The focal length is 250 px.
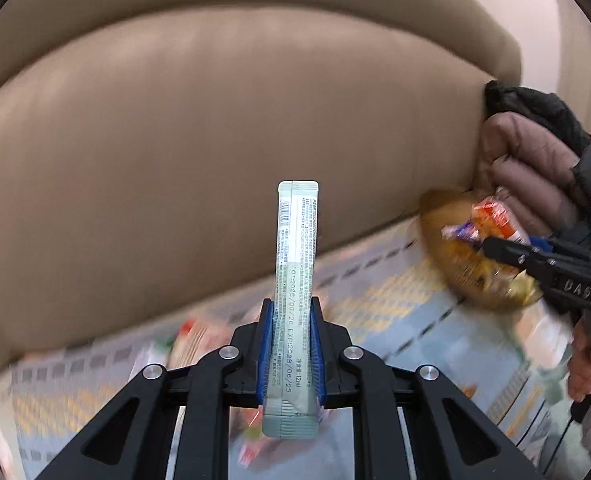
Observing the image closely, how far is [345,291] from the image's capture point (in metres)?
0.345

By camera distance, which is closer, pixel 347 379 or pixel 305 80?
pixel 347 379

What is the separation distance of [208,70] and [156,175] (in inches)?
4.28

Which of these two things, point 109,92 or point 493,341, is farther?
point 493,341

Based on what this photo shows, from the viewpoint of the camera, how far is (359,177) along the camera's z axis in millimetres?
311

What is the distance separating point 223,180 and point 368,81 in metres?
0.213

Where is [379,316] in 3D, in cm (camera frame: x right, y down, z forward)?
(11.7, 10.4, 31.8)

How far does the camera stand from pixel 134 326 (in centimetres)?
25.2

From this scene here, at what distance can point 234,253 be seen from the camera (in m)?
0.281

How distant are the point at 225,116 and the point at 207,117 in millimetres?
17

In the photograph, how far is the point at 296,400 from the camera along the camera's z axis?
9.1 centimetres

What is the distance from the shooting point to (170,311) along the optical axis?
272mm

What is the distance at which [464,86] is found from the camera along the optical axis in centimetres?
33.0

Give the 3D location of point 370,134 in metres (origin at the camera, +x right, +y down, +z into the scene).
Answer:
(0.096, -0.135, 0.289)

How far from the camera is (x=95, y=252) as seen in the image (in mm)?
196

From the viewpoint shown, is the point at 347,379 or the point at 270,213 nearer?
the point at 347,379

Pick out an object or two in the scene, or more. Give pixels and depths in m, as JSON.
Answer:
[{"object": "pale stick sachet", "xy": [295, 277], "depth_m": 0.114}, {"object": "beige sofa cushion", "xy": [208, 148], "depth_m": 0.213}]

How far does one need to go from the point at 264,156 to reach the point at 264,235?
93mm
